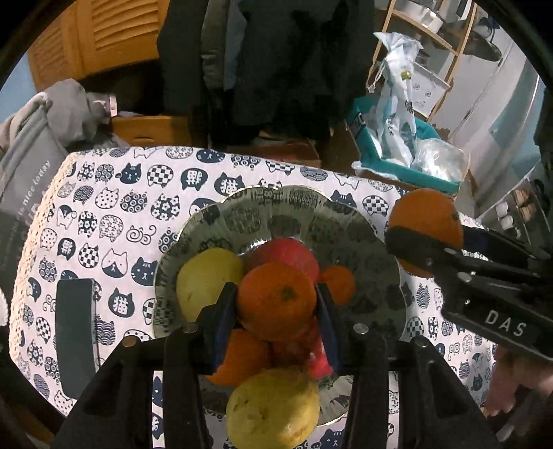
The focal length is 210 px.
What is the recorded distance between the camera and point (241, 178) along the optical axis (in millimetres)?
270

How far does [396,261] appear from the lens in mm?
192

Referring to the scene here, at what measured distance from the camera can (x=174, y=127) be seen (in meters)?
0.558

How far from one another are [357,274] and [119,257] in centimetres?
29.2

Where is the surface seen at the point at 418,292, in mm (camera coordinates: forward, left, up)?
(229, -192, -79)

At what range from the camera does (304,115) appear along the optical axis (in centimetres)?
51.1

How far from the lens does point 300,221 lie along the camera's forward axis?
26.5 centimetres

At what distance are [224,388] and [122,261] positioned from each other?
0.616 ft

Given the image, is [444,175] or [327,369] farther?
[444,175]

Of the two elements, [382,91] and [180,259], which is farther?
[382,91]

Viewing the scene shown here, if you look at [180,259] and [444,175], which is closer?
[180,259]

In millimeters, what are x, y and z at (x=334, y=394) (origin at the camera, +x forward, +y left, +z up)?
(177, -65, -178)

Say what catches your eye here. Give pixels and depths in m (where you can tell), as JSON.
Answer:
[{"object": "red apple", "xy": [287, 250], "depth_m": 0.178}, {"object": "dark phone", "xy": [74, 335]}, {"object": "large orange", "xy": [427, 214], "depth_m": 0.106}, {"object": "yellow fruit", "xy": [273, 411], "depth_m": 0.093}, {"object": "patterned grey-green bowl", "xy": [277, 207], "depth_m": 0.267}]

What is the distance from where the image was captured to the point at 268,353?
0.506 ft

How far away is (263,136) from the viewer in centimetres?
69.4

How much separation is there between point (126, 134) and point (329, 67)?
0.688m

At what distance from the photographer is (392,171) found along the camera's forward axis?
1.304ft

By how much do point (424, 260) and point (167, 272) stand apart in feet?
0.666
